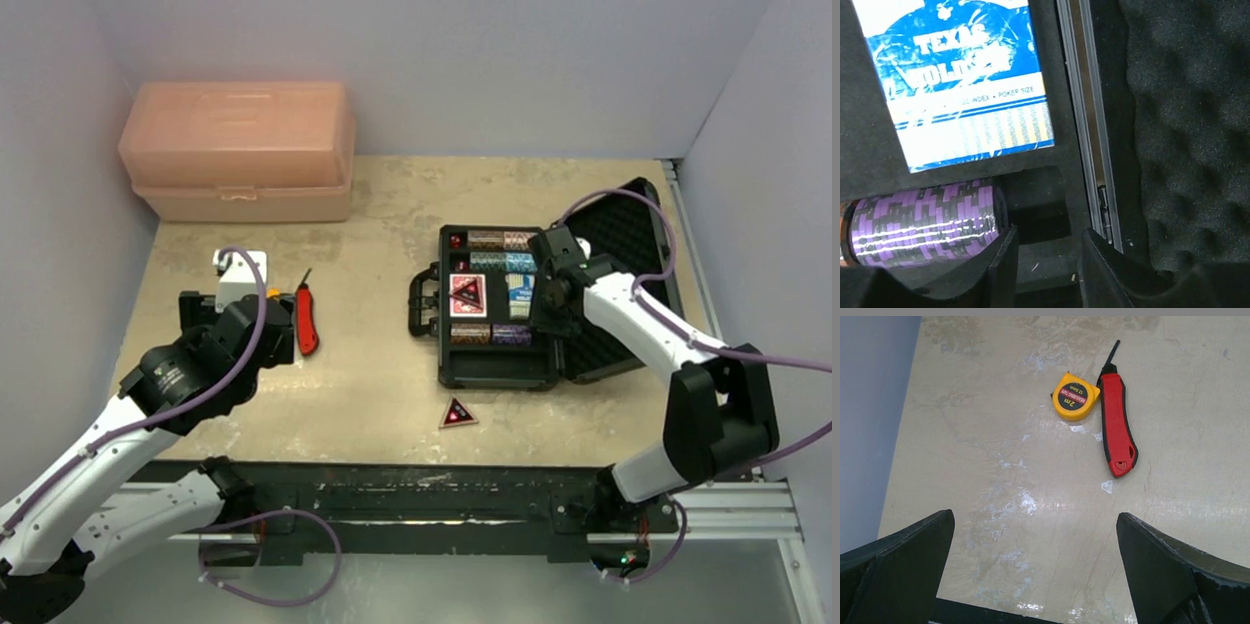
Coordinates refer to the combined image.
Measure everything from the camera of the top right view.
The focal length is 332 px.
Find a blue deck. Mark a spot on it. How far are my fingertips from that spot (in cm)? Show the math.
Where the fingertips would meet: pixel (1049, 232), depth: about 14.6 cm
Blue deck: pixel (954, 63), depth: about 13.2 cm
Ahead = object depth - fingertip depth = 13.2 - 14.6 = -1.4 cm
Right of the fingertips: about -3.8 cm
Down from the fingertips: about -7.1 cm
Total distance = sqrt(ahead^2 + right^2 + down^2) = sqrt((-1.4)^2 + (-3.8)^2 + (-7.1)^2) = 8.2 cm
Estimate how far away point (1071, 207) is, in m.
0.164
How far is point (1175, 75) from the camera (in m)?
0.134
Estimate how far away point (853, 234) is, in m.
0.150
